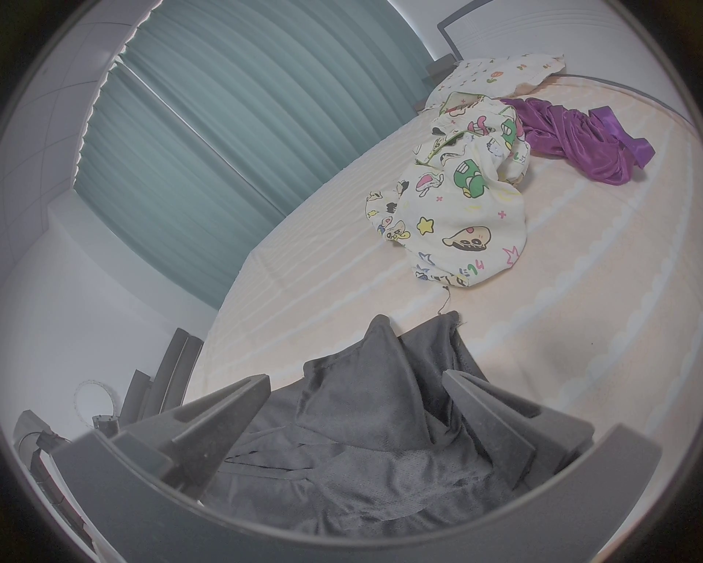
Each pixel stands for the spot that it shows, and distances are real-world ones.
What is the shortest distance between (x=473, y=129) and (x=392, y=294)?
25.6 cm

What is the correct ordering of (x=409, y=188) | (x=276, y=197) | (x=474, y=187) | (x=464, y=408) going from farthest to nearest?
(x=276, y=197)
(x=409, y=188)
(x=474, y=187)
(x=464, y=408)

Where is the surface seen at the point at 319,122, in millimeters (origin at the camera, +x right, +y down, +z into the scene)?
(-233, -1133, 1109)

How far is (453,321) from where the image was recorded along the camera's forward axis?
0.529 ft

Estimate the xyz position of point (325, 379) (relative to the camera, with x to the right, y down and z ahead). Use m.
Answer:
(-0.033, 0.122, 0.220)

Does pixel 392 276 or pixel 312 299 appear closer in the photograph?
pixel 392 276

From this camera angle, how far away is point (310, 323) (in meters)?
0.329

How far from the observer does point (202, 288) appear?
211.9cm

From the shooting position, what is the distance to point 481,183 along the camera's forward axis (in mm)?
159

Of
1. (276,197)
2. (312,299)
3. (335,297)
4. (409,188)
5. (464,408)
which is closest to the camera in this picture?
(464,408)

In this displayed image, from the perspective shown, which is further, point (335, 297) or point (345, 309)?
point (335, 297)

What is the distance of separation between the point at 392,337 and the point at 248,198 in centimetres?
171.7

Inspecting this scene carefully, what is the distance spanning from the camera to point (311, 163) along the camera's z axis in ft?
4.267

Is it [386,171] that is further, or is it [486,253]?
[386,171]

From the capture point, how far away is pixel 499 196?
0.516ft

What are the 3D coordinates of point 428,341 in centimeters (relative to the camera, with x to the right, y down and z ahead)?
(7.3, 5.7, 16.8)

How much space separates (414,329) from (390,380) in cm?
5.7

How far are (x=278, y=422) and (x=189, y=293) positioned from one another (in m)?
2.732

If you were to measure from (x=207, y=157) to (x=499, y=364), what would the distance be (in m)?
1.942

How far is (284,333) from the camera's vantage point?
36.4 cm

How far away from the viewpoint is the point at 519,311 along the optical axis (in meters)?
0.138

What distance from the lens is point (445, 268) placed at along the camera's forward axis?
0.593 feet

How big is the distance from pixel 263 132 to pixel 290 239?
3.424ft
